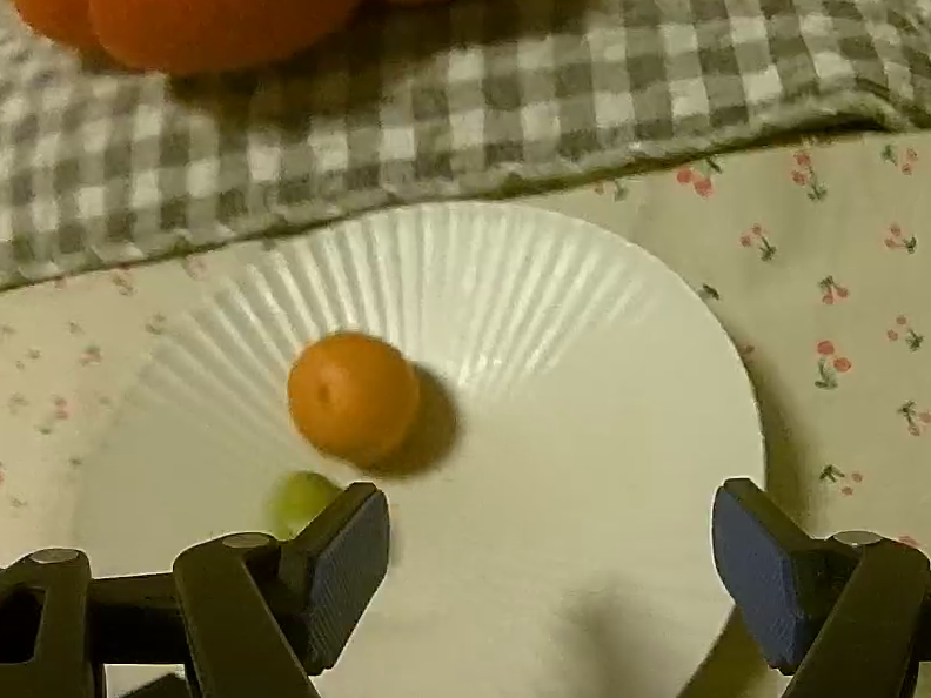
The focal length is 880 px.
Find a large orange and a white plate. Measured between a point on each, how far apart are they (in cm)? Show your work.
Large orange: at (352, 387), depth ≈ 26.2 cm
White plate: at (548, 598), depth ≈ 23.4 cm
Offset in the image plane ≈ 8.2 cm
Depth offset = 26.2 - 23.4 = 2.8 cm
Distance = √(offset in the image plane² + depth offset²) = √(8.2² + 2.8²) = 8.7 cm
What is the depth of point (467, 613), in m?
0.24
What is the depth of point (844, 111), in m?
0.32
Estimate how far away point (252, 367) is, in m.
0.29
